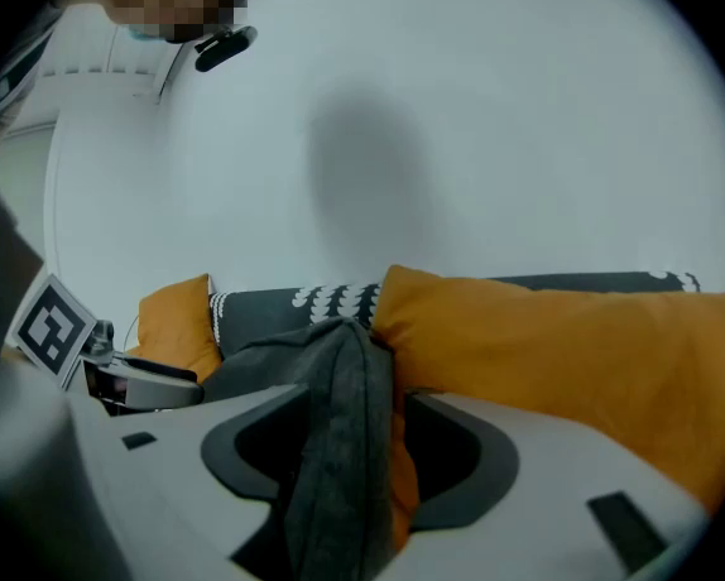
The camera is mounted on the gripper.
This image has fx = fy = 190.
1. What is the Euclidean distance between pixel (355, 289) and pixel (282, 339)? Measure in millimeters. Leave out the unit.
157
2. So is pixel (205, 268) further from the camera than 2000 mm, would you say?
no
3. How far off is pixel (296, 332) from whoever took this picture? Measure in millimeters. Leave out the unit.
268
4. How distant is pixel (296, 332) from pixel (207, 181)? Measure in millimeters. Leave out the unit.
813
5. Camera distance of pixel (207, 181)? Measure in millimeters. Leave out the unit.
591
